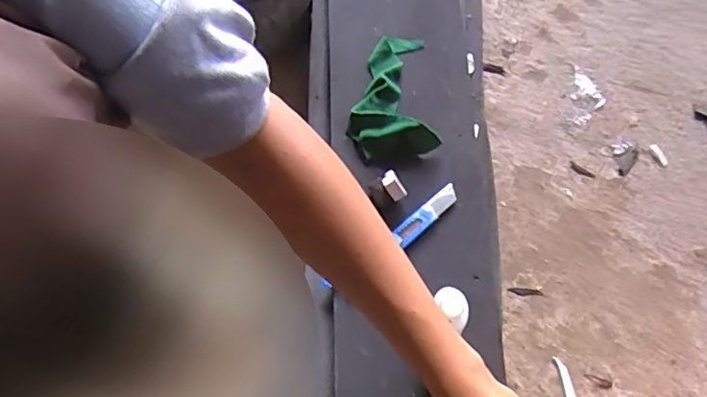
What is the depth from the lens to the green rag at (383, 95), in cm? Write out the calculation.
Opposite edges: (386, 36), (386, 159)
Physical size across the view ≈ 13.6 cm
Size in the image = 159 − 36 = 123 px
Focal length ≈ 530 px
Distance from the camera = focal length × physical size ÷ size in the image = 530 × 13.6 ÷ 123 = 58.6 cm
